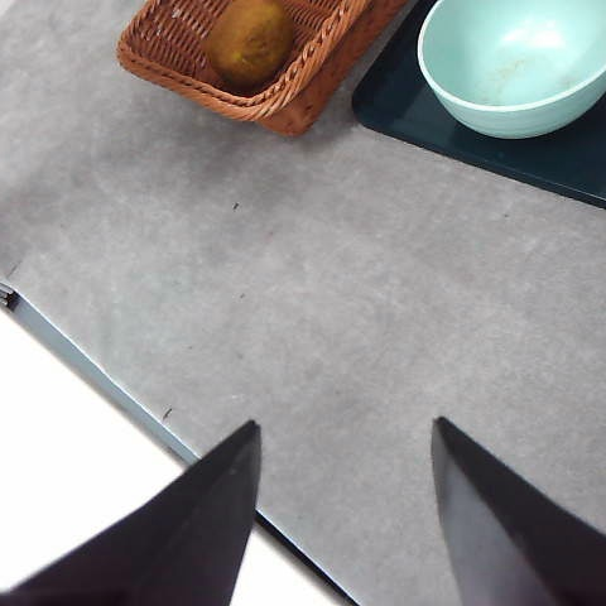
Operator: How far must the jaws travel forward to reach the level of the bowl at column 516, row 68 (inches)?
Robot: The bowl at column 516, row 68: 11.8 in.
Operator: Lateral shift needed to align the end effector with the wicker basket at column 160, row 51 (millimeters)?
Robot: Just about 150 mm left.
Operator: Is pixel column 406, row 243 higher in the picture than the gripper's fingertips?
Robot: Yes.
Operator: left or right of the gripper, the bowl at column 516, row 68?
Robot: I'd say right.
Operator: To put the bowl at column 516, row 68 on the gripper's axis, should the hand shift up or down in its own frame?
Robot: It's up in the gripper's frame.
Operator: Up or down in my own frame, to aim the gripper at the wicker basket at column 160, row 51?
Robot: Move the gripper up.
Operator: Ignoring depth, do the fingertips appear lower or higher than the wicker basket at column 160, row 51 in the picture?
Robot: The fingertips are lower in the picture.
